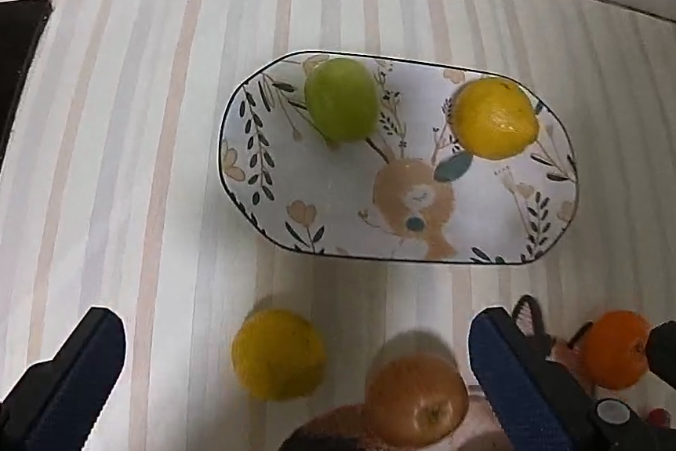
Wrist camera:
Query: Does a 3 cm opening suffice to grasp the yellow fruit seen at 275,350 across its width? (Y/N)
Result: N
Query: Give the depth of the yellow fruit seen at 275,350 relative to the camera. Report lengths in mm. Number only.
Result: 265
